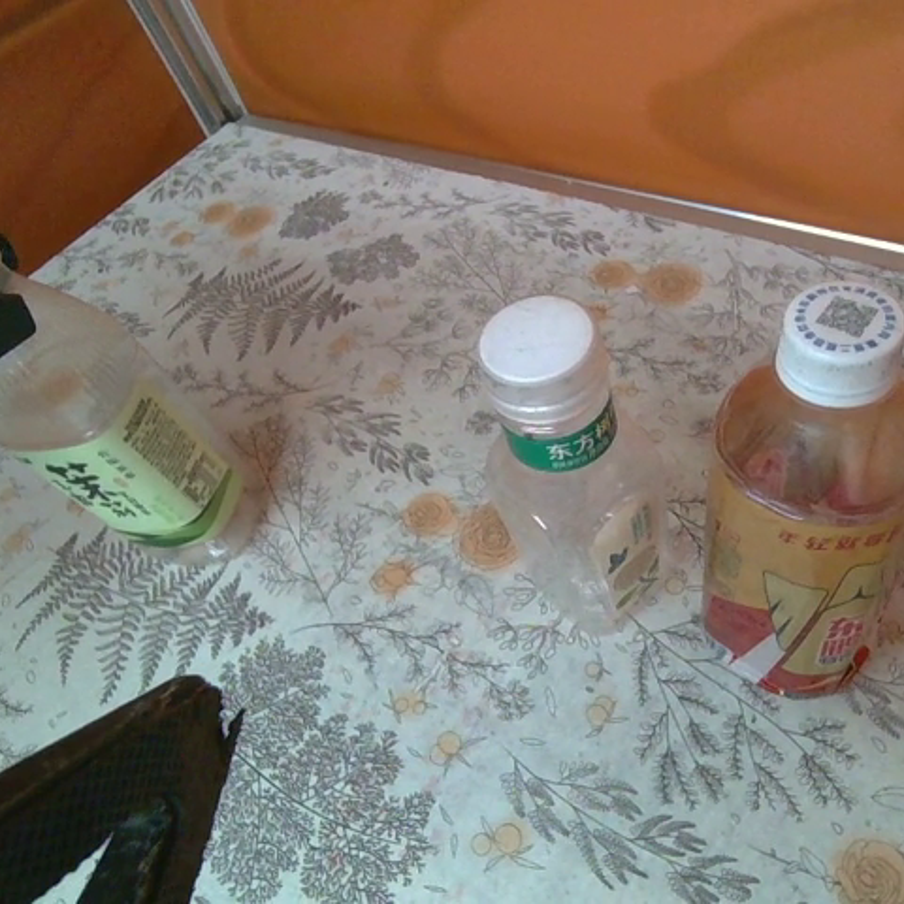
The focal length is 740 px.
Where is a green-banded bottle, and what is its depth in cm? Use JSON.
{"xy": [575, 481], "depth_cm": 25.5}
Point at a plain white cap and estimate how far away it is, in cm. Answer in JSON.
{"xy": [535, 343], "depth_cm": 22.4}
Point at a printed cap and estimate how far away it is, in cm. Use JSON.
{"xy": [840, 339], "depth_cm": 17.6}
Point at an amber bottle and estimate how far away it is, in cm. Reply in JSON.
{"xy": [820, 518], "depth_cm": 20.0}
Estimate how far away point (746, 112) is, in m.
0.471
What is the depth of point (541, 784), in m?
0.302
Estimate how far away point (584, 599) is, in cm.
31.0
